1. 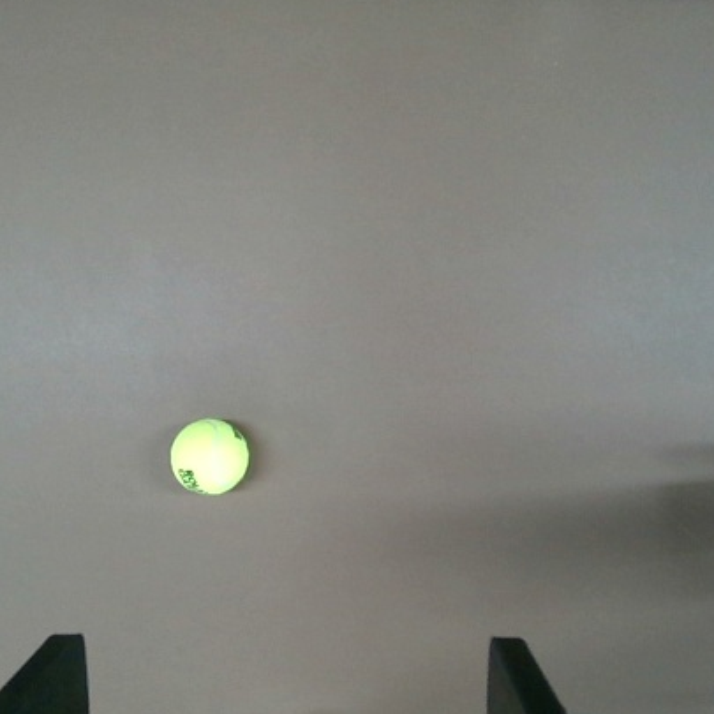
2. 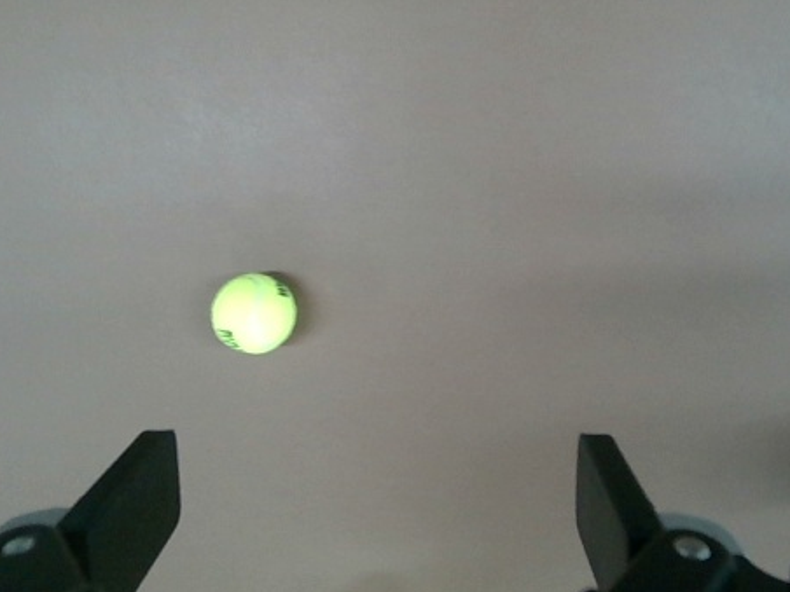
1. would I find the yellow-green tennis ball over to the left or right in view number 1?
left
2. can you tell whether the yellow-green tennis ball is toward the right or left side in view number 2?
left
